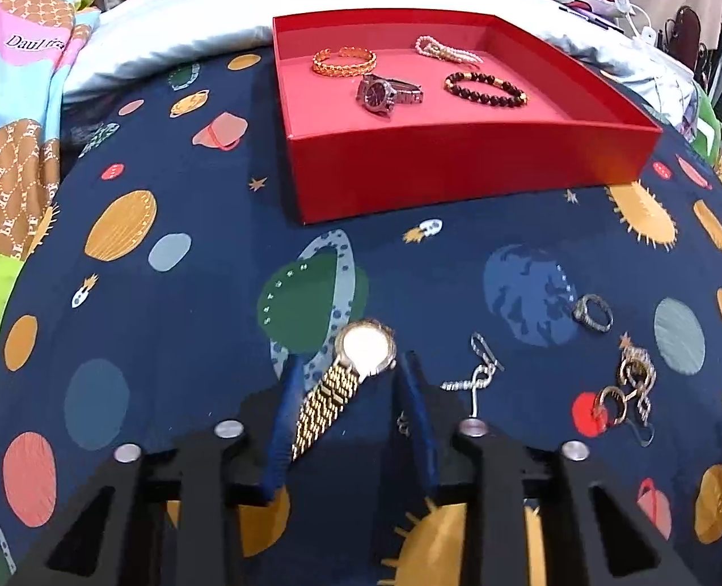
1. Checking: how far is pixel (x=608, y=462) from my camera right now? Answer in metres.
0.104
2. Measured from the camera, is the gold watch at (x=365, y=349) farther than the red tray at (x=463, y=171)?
Nope
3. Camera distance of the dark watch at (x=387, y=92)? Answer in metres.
0.205
